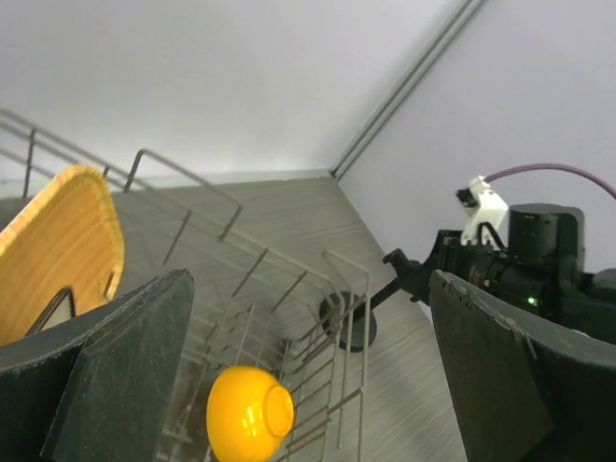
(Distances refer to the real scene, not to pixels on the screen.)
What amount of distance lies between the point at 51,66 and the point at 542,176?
29.99 inches

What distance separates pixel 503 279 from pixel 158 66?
515 millimetres

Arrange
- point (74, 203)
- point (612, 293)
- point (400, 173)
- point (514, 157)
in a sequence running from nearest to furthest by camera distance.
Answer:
point (612, 293) → point (74, 203) → point (514, 157) → point (400, 173)

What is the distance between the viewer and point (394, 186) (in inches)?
37.90

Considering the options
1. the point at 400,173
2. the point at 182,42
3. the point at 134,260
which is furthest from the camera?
the point at 400,173

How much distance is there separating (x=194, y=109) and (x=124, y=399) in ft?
2.090

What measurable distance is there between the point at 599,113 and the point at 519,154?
0.137 m

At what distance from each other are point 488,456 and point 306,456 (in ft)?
1.754

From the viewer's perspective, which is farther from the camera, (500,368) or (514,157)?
(514,157)

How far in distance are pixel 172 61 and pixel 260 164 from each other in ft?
1.106

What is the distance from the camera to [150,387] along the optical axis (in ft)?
0.366

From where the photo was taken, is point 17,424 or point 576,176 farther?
point 576,176

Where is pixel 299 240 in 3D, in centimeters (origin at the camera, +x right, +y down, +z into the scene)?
(-1.5, 1.9, 82.5)

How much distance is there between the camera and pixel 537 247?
413 millimetres

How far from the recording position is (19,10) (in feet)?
1.442

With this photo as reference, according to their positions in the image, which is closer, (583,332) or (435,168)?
(583,332)

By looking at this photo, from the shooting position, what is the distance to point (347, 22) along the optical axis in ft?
2.234

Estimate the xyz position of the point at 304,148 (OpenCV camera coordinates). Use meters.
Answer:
(-0.008, -0.182, 0.928)

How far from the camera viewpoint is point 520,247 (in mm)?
425

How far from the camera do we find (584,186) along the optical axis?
0.686 m

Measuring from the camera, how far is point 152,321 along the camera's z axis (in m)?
0.113

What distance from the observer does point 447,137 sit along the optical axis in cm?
85.2

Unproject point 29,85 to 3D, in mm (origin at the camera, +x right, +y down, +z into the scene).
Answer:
(-334, -175, 510)
